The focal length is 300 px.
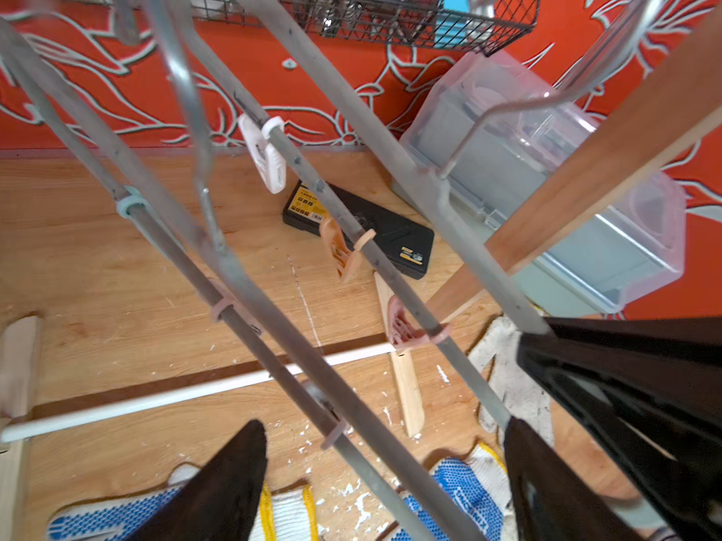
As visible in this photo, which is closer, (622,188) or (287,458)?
(622,188)

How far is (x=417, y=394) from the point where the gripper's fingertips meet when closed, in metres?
0.359

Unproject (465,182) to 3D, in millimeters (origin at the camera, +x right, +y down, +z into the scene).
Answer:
(162, -127, 454)

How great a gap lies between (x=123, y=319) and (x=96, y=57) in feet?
0.991

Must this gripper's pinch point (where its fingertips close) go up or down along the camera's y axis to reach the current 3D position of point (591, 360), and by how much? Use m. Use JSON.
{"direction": "up", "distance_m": 0.018}

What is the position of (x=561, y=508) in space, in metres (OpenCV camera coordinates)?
(0.044, 0.049, 0.064)

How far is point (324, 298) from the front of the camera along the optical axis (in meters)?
0.463

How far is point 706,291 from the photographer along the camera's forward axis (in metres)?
0.461

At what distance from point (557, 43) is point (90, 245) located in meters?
0.791

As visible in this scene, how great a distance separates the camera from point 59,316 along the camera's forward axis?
0.385m

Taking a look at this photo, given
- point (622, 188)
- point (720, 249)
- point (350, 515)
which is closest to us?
point (622, 188)

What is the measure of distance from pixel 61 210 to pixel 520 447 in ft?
1.874

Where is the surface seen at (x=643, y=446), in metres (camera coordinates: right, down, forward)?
(0.102, 0.059, 0.103)

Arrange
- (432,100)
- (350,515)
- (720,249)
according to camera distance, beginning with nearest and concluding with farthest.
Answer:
(350,515)
(432,100)
(720,249)

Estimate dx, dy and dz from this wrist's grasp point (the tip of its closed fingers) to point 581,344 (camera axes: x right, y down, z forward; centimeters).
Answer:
(7.7, -2.2, 1.4)

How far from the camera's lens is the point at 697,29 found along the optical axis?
0.310 ft

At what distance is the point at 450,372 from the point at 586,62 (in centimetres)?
60.9

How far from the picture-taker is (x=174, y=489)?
0.339m

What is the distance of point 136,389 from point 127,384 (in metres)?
0.011

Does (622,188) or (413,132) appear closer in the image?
(622,188)

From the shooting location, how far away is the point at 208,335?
41.2 cm

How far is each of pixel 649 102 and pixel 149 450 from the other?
491 mm

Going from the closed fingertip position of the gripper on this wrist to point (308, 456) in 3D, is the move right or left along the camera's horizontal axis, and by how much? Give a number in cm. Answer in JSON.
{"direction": "left", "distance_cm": 6.9}

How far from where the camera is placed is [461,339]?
1.599 feet

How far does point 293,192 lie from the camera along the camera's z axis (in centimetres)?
49.0

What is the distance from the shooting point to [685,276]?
0.485 metres

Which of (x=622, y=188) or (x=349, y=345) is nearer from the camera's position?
(x=622, y=188)
